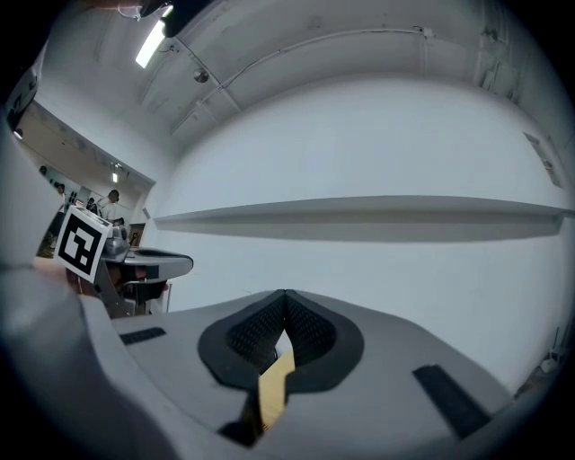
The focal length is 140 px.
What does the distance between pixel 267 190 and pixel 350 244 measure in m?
0.535

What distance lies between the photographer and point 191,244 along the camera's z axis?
1196 mm

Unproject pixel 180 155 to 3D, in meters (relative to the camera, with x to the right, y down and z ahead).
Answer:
(-2.277, -1.495, 2.263)

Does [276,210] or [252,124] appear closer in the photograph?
[276,210]

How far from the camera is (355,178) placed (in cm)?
56.3

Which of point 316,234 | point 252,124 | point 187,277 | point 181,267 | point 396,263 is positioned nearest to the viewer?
point 181,267

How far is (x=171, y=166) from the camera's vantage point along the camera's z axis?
2106 millimetres

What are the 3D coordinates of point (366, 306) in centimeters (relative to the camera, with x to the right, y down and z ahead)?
(35.5, 36.3, 50.5)

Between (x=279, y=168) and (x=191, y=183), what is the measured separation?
1.190m

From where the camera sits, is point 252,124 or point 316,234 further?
point 252,124

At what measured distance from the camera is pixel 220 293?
0.851m

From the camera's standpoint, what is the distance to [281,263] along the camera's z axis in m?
0.749

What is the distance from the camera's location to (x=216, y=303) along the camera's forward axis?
2.733 feet

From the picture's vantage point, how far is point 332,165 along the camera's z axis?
0.635 meters

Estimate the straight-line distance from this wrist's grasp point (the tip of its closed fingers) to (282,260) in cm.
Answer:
66.2

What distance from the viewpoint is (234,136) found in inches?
51.16

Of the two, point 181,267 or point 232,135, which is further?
point 232,135

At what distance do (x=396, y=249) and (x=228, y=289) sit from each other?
39.97 inches

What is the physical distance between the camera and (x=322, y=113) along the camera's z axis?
83.2 centimetres

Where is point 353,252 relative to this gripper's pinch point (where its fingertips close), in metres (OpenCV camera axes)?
(0.331, 0.079, 0.507)

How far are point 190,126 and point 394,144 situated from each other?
302.2 centimetres

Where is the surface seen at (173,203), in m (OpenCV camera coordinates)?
(-1.429, -0.283, 1.415)

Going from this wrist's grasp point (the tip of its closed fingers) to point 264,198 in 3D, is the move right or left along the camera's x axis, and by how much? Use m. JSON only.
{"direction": "left", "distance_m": 0.118}

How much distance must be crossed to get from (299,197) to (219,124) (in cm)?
225.6

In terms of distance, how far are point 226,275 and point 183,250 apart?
2.542 feet

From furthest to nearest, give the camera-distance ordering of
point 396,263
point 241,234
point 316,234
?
point 241,234, point 316,234, point 396,263

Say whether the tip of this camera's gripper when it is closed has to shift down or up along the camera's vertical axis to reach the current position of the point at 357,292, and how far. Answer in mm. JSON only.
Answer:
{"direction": "down", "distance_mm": 253}
